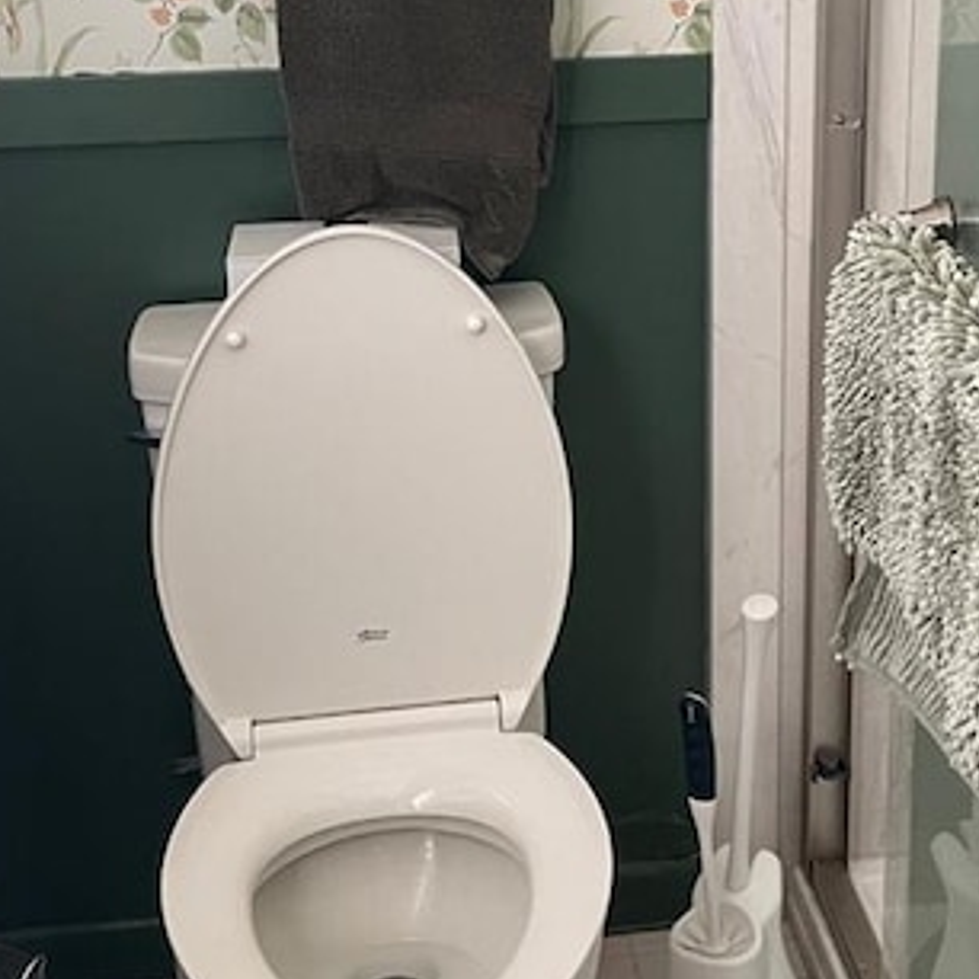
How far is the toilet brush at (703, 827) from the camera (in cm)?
203.1
